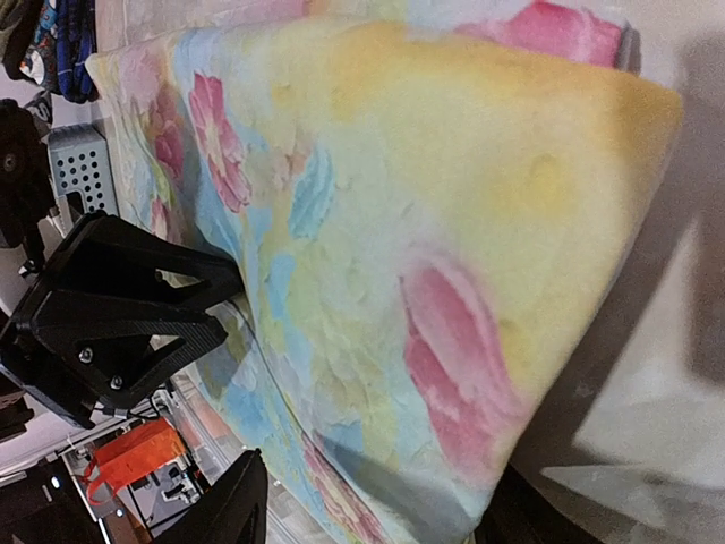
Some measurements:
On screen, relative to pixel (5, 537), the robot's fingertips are higher.
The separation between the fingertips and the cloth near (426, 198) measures 7.4 cm.
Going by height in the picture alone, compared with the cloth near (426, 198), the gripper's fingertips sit lower.
